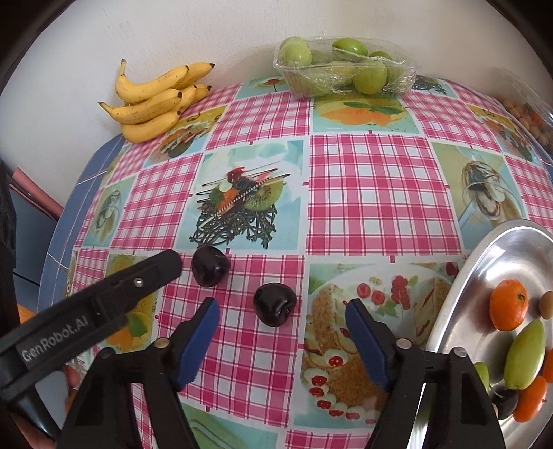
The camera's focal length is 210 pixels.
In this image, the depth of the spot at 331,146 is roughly 7in.
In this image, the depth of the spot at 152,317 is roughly 6in.
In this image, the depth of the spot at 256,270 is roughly 6in.
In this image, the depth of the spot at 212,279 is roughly 6in.
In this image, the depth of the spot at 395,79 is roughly 7in.
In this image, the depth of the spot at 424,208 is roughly 5in.
